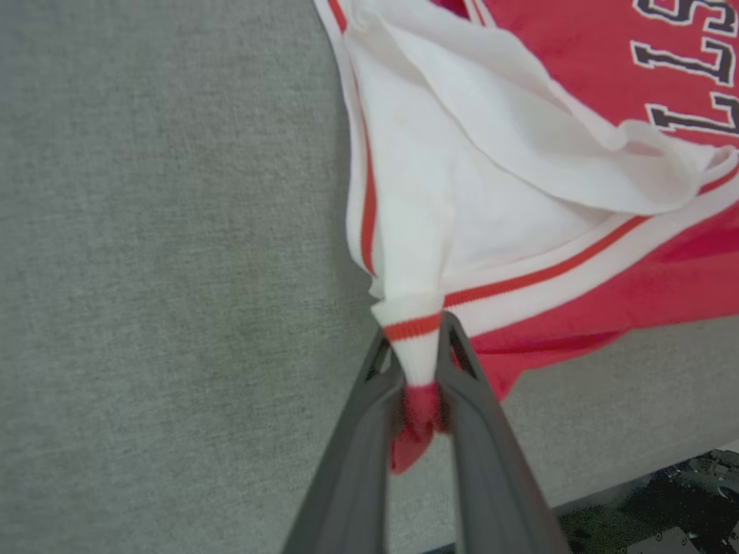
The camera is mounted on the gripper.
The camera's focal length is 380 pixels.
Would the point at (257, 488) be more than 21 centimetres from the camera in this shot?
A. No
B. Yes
A.
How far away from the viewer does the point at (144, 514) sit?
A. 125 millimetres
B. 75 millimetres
A.
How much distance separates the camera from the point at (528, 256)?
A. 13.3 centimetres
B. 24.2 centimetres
A.
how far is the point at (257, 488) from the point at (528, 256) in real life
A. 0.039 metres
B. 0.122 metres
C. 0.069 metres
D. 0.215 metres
B.
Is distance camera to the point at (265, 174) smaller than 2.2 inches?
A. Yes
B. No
B.
